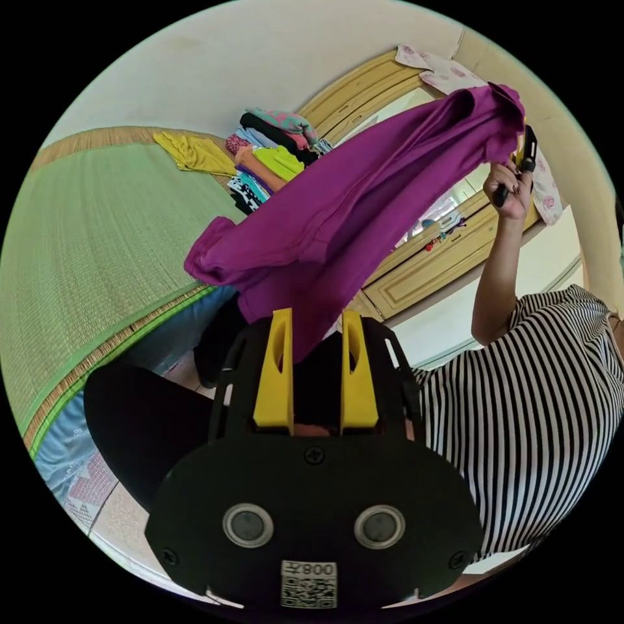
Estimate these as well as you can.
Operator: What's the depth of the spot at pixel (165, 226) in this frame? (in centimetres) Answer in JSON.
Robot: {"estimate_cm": 30.4}
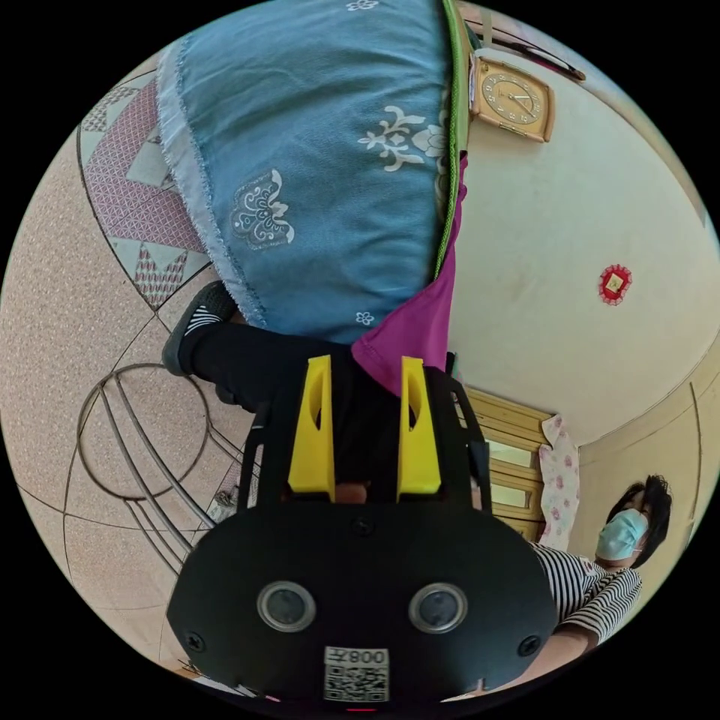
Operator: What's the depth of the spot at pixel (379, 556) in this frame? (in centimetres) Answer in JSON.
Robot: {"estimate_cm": 4.0}
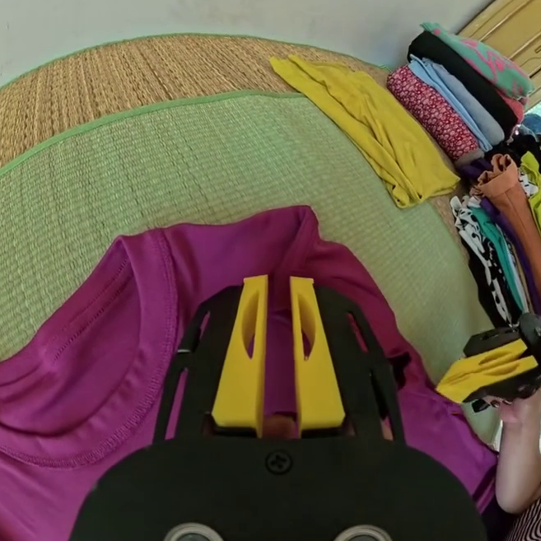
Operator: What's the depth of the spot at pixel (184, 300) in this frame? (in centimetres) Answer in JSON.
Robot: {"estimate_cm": 15.7}
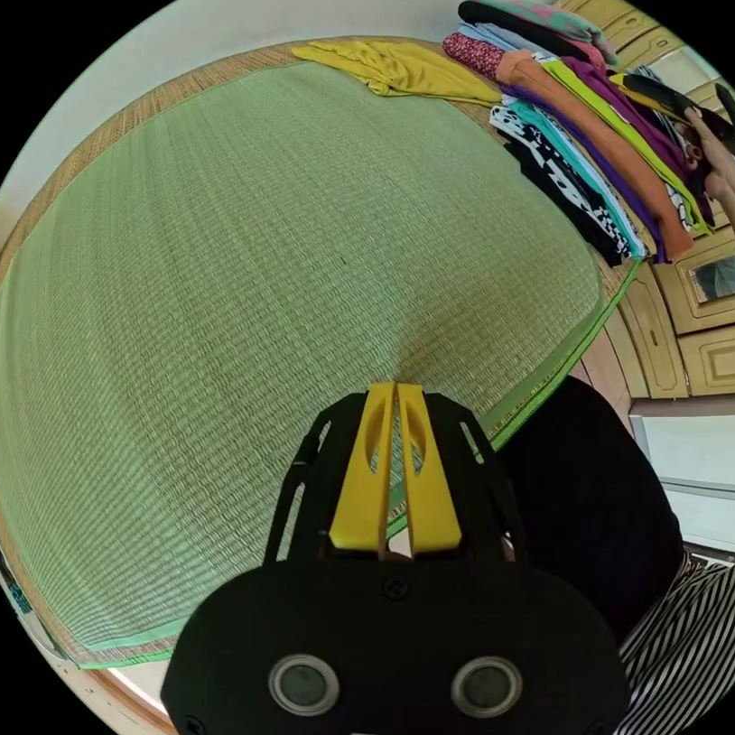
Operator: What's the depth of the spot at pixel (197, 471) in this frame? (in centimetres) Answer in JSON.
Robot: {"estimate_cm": 15.5}
